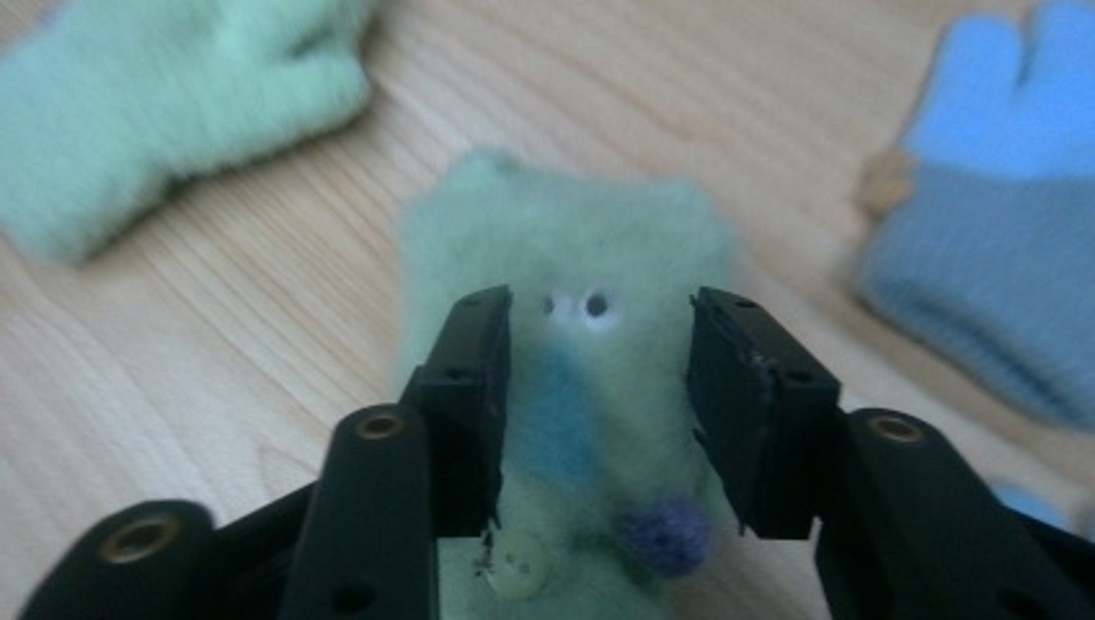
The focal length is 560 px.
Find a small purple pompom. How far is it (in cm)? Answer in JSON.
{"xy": [665, 536], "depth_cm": 10.2}
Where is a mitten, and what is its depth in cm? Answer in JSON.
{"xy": [587, 375], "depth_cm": 10.7}
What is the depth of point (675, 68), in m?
0.159
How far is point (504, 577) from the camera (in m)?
0.092
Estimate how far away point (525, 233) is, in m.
0.110
